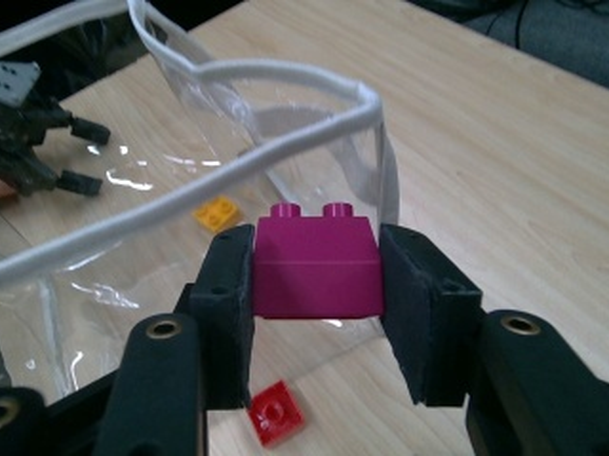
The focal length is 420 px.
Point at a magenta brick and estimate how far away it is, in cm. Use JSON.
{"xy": [316, 253], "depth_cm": 9.9}
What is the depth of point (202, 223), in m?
0.369
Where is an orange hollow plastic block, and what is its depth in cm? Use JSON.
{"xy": [217, 215], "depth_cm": 36.8}
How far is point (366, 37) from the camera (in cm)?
51.7
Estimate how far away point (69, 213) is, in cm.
42.7
